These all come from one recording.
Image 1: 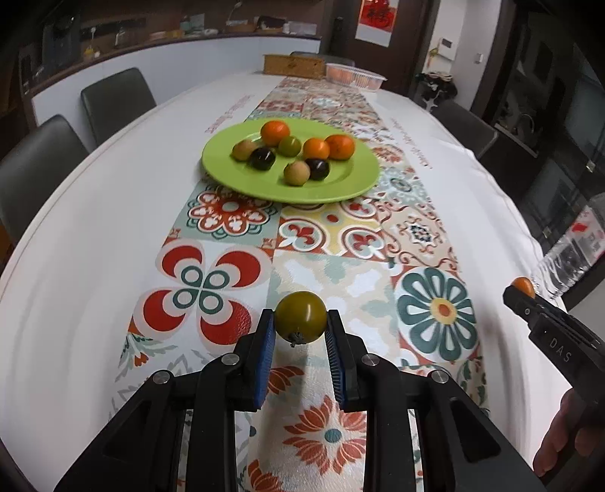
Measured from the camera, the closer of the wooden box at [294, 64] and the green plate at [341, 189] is the green plate.
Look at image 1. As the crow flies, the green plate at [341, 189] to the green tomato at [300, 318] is 0.15 meters.
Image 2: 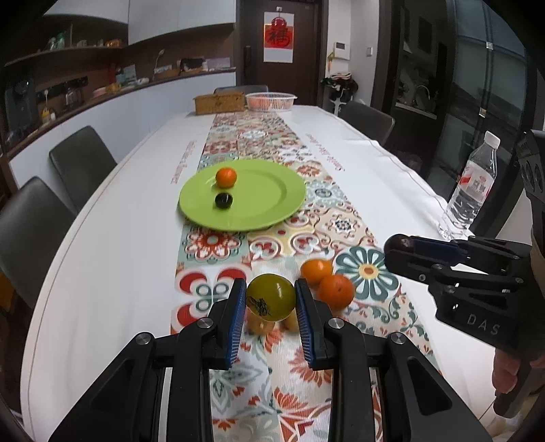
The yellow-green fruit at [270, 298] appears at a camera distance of 0.10 meters.
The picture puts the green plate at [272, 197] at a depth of 0.35 meters.
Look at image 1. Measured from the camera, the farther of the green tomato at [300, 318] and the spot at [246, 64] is the spot at [246, 64].
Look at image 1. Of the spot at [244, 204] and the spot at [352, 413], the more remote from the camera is the spot at [244, 204].
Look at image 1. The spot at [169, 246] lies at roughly 0.18 meters from the camera.
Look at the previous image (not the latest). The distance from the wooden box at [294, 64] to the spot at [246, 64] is 1.05 meters.
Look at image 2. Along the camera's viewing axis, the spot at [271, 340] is 0.19 meters out.
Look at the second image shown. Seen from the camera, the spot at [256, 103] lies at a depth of 0.87 meters.
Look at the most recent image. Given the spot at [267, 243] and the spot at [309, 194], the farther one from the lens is the spot at [309, 194].
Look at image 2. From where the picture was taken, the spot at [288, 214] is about 0.30 meters away.
